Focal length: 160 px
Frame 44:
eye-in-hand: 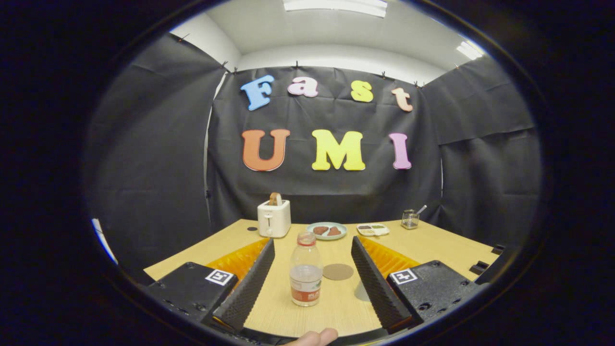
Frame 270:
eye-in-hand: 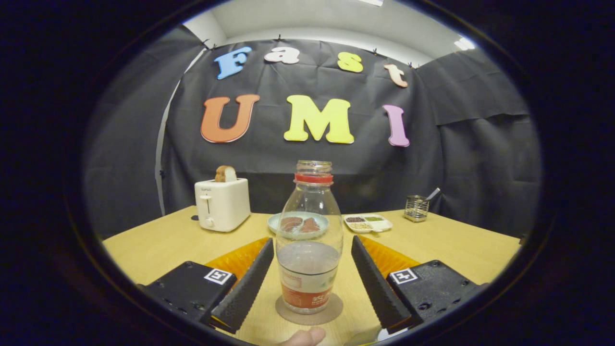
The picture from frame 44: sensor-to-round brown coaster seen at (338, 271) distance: 379 millimeters
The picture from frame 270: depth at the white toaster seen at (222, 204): 393 millimeters
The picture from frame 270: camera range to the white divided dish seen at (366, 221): 524 millimeters
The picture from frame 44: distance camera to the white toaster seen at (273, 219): 647 millimeters
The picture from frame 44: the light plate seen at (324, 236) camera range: 664 millimeters
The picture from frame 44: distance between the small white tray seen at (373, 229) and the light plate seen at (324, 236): 276 millimeters
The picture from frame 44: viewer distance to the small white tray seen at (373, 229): 727 millimeters
